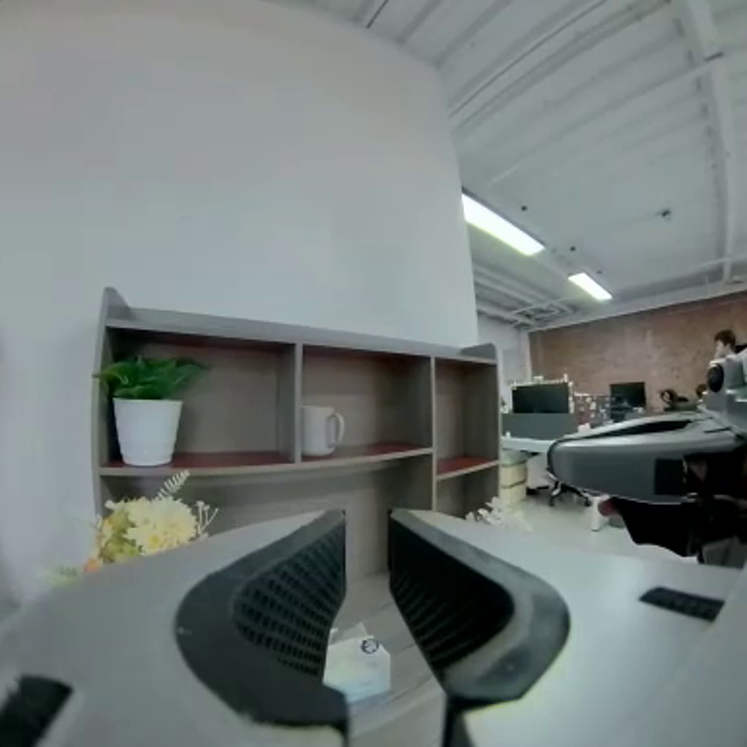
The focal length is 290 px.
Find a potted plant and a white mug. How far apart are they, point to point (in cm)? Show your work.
Potted plant: at (144, 387), depth ~ 35.3 cm
White mug: at (321, 423), depth ~ 51.8 cm
Gap across the image ~ 24.0 cm
Depth gap = 51.8 - 35.3 = 16.5 cm
Straight-line distance = sqrt(gap across the image**2 + depth gap**2) = sqrt(24.0**2 + 16.5**2) = 29.1 cm
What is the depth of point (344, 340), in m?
0.67
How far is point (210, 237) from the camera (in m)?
0.54
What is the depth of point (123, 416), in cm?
34.0
